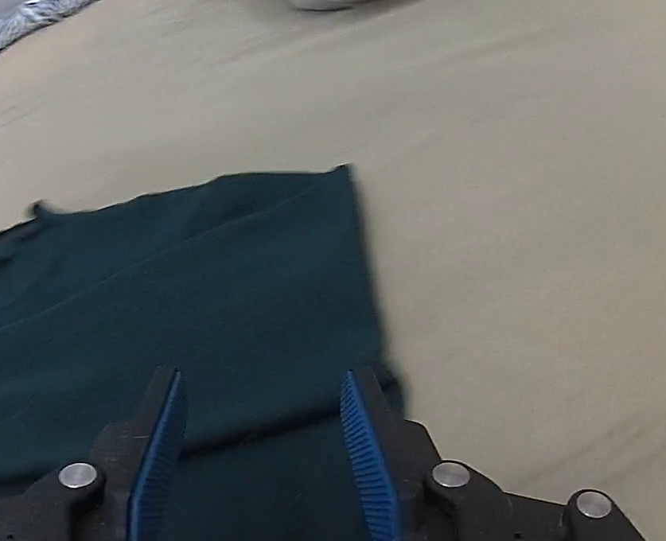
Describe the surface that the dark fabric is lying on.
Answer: It is lying on a smooth beige cloth surface that looks like a bed sheet.
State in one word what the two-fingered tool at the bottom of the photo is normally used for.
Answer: Gripping
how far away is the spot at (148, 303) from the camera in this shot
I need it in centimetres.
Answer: 23.5
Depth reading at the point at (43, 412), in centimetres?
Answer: 20.2
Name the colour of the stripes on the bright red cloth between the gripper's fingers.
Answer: The cloth there is not red or striped; it is a plain dark teal.
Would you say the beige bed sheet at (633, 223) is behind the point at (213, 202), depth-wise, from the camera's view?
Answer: Nope
